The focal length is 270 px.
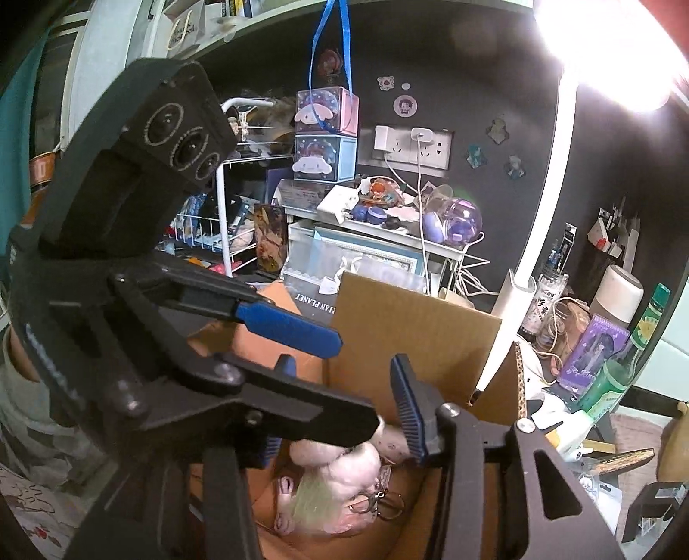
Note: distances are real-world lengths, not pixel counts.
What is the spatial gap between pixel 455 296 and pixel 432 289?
11.0cm

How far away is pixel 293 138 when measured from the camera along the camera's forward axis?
0.51 metres

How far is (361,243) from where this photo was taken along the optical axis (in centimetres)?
40.7

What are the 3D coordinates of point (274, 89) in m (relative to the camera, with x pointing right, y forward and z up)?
(-0.166, 0.479, 0.482)

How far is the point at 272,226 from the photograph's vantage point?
1.636 feet

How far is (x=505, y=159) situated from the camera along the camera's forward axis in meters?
0.39

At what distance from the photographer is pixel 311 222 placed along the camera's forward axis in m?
0.47

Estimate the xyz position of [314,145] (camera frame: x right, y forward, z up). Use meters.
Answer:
(-0.051, 0.408, 0.254)

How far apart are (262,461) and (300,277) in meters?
0.35

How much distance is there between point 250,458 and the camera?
0.06m

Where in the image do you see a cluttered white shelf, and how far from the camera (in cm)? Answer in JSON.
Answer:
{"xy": [379, 224], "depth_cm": 40.5}

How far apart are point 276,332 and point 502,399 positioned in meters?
0.13

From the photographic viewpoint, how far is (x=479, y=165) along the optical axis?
417 mm

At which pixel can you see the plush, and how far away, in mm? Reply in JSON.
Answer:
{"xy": [345, 478], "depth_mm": 169}

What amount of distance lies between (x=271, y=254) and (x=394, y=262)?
0.879 ft

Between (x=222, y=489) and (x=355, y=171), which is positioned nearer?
(x=222, y=489)

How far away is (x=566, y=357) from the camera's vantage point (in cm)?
31.6

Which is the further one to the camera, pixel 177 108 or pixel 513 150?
pixel 513 150

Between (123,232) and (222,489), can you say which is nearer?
(222,489)
